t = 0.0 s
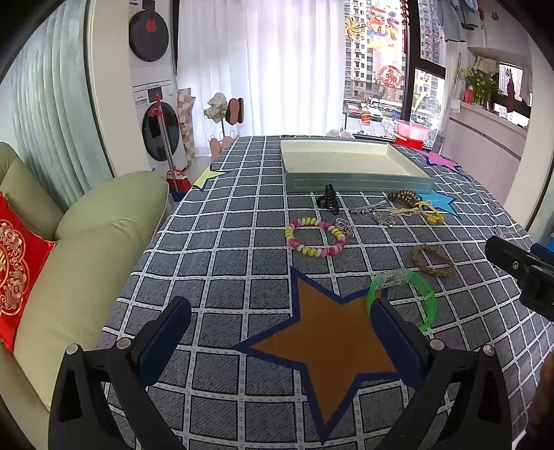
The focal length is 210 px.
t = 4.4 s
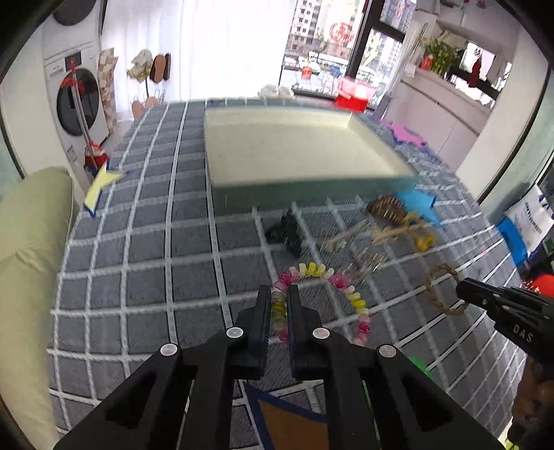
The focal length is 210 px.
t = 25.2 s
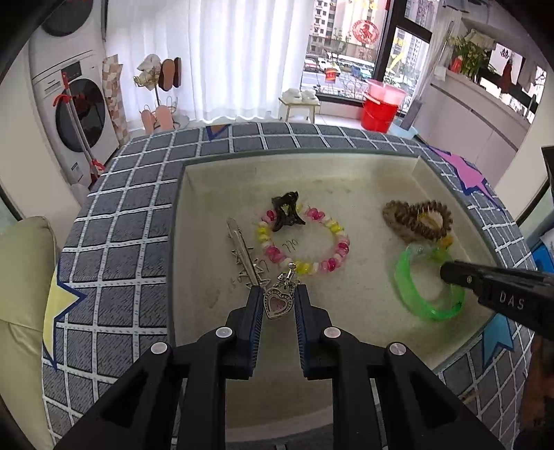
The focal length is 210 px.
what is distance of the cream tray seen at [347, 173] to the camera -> 8.6 in.
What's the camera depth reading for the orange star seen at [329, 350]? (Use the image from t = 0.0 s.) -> 6.0 in.
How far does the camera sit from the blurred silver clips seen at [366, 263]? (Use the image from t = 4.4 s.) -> 7.7 in.
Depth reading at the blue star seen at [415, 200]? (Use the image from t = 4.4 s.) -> 11.0 in.
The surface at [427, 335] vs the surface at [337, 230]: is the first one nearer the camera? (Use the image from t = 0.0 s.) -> Yes.
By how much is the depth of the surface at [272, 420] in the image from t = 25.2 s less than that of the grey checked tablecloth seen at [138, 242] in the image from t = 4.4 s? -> 3.0 in.
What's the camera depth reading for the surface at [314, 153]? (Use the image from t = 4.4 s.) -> 11.4 in.
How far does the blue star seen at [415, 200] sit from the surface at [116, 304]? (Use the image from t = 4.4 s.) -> 15.4 in.
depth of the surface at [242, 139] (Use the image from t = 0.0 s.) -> 23.0 in.
